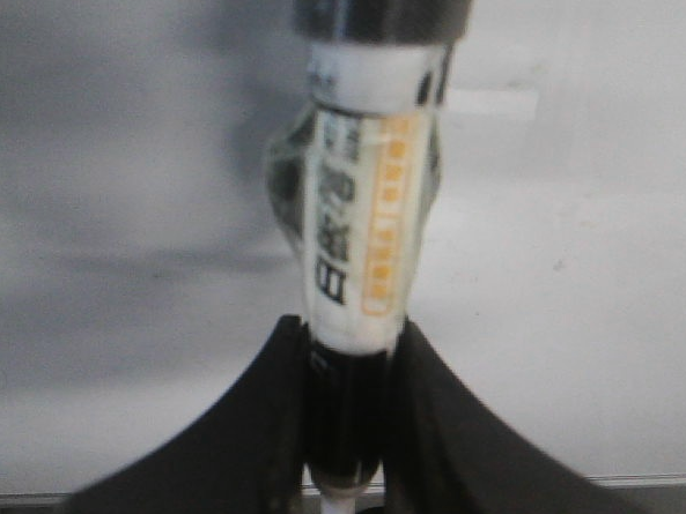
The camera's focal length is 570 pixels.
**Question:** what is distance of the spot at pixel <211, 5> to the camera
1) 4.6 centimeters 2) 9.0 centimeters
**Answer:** 2

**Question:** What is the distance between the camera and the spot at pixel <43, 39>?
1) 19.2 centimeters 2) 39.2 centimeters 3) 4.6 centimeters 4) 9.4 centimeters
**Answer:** 4

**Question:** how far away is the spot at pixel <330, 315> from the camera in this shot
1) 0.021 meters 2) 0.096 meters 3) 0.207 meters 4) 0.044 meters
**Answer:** 2

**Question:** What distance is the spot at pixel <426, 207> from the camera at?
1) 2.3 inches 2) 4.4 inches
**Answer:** 2

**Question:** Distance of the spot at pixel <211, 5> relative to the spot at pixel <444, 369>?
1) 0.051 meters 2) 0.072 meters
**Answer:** 2

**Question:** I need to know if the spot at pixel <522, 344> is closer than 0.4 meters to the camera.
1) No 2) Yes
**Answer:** 2

